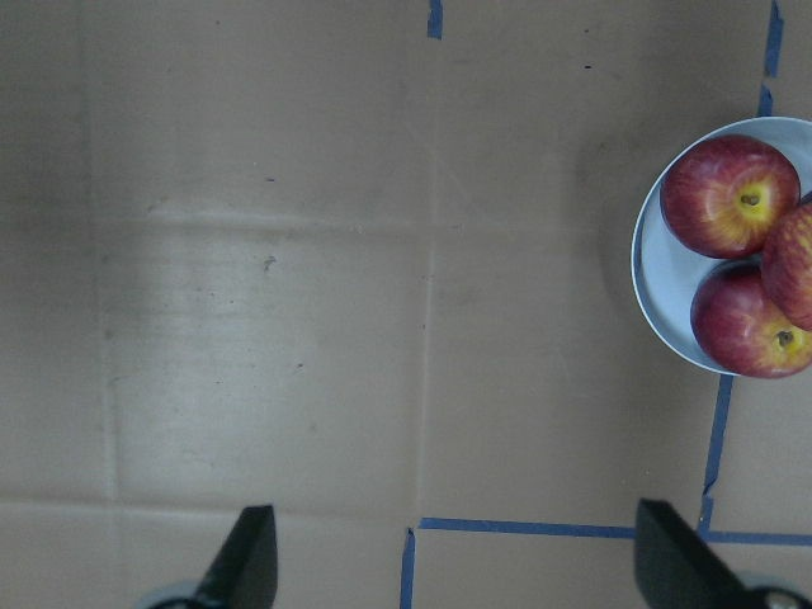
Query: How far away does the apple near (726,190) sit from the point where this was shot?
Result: Roughly 0.355 m
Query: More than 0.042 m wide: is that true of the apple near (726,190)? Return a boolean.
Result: True
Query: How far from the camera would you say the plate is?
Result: Roughly 0.427 m
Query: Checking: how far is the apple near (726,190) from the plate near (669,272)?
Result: Roughly 0.085 m
